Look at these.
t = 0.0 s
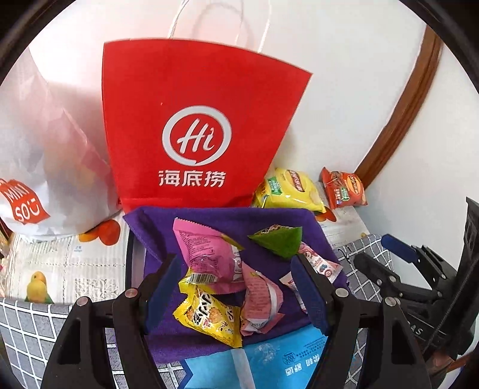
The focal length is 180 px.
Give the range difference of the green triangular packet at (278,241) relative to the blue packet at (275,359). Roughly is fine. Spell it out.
Fourteen centimetres

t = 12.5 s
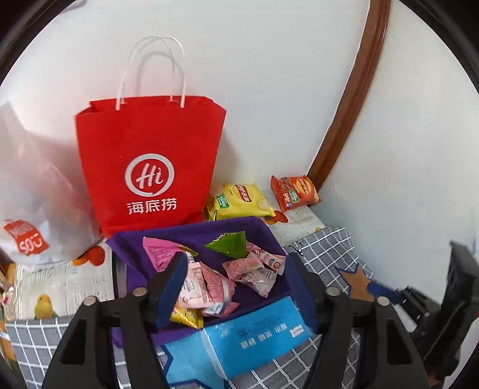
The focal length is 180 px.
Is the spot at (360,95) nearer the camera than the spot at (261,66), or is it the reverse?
The spot at (261,66)

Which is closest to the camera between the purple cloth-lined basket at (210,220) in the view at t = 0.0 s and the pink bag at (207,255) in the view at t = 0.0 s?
The pink bag

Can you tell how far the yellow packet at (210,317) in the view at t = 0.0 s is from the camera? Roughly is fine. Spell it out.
Seventeen centimetres

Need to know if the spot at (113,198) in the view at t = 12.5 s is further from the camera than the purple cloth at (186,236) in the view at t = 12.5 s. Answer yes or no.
No

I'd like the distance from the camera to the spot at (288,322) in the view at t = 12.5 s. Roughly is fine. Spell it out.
Twenty-four centimetres

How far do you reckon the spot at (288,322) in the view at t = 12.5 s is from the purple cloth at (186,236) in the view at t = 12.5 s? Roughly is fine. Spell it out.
Twenty-six centimetres

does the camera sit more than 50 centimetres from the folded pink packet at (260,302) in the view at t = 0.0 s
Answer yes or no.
No

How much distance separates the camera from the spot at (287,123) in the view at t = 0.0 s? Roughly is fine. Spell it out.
Twenty-one centimetres

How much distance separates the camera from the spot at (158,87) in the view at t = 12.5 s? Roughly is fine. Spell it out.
Twenty-seven centimetres

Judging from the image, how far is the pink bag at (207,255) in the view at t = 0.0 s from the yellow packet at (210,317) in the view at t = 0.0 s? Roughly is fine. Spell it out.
Eight centimetres

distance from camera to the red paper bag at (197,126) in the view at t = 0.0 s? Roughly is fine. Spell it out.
Twenty centimetres

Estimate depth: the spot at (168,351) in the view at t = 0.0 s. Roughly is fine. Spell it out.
Fourteen centimetres

